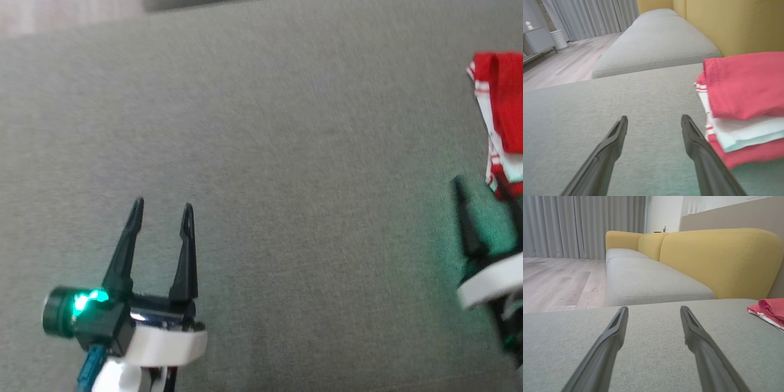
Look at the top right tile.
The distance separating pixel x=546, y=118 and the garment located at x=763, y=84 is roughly 340 mm.
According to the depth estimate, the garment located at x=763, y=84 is 152 mm from the camera.
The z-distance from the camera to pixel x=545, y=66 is 2030 mm.
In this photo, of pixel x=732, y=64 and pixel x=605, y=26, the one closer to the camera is pixel x=732, y=64.
